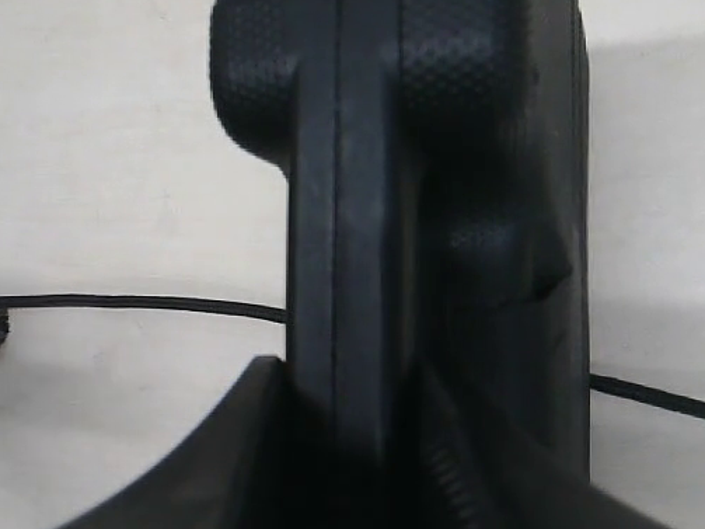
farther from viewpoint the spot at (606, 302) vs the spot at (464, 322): The spot at (606, 302).
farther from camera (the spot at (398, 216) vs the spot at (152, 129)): The spot at (152, 129).
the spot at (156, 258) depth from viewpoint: 38.6 cm.
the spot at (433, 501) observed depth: 9.6 cm.
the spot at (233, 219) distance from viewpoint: 36.9 cm.
